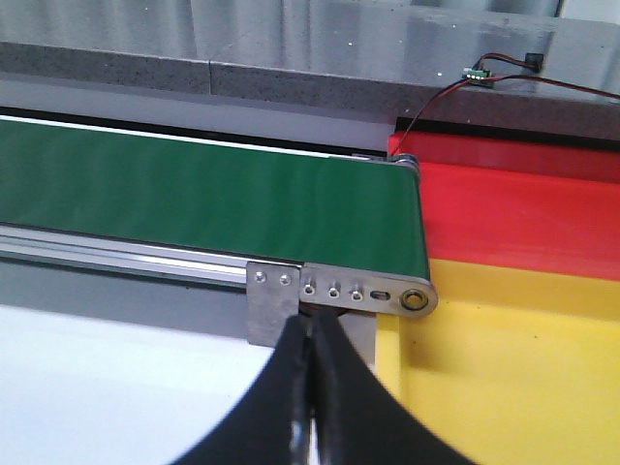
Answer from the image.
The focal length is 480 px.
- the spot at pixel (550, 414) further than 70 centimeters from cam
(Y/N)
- N
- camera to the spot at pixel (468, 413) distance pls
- Estimated at 28.4 centimeters.
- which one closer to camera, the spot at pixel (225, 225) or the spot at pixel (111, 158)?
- Looks like the spot at pixel (225, 225).
